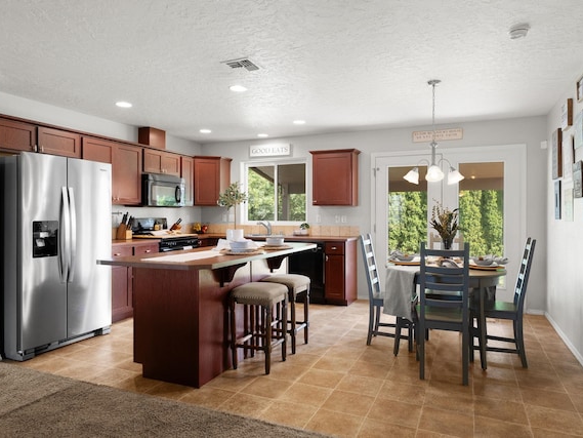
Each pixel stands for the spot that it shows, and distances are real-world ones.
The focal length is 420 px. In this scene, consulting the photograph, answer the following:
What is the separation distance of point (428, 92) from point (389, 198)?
2.01 meters

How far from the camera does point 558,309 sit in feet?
14.2

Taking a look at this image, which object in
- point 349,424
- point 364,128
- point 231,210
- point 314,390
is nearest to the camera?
point 349,424

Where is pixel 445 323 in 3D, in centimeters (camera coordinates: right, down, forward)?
(113, 77, 308)

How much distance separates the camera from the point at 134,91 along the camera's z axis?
14.0 ft

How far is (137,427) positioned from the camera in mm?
2451

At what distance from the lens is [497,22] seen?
2663 millimetres

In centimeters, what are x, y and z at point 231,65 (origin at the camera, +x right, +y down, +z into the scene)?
(-49, -126, 347)

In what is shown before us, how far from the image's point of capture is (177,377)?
10.1ft

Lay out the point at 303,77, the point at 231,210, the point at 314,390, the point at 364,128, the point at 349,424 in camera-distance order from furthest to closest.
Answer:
1. the point at 231,210
2. the point at 364,128
3. the point at 303,77
4. the point at 314,390
5. the point at 349,424

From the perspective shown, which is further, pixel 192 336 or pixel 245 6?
pixel 192 336

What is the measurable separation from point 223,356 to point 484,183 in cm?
401

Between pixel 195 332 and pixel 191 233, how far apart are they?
13.5 ft

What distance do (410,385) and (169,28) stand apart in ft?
9.77

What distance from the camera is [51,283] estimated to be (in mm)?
3811

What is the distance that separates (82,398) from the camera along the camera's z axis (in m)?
2.85

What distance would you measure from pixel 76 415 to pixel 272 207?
15.2 ft

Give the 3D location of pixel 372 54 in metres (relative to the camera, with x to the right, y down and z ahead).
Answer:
(0.62, -1.26, 3.23)

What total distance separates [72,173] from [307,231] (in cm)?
334

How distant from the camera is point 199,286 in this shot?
2.97 m

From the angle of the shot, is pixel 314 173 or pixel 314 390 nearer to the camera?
pixel 314 390

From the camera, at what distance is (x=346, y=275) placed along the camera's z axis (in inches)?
223
